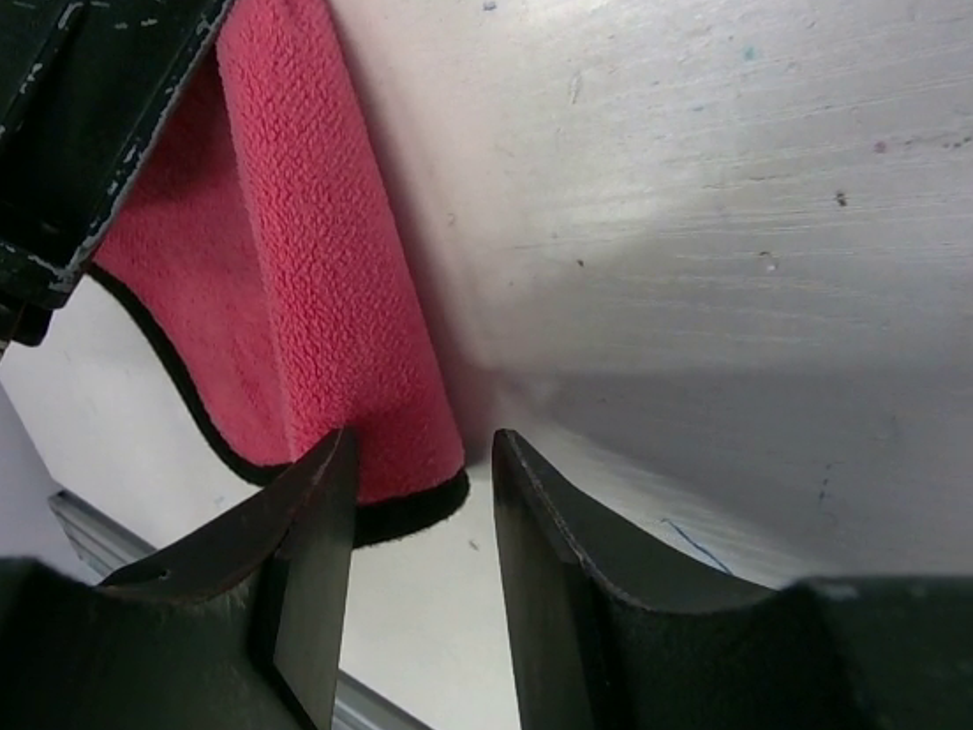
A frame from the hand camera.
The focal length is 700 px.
The lateral correction needed for the pink towel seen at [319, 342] is to the left.
Along the gripper's pointing direction, the pink towel lies ahead of the fingertips by 21 mm.
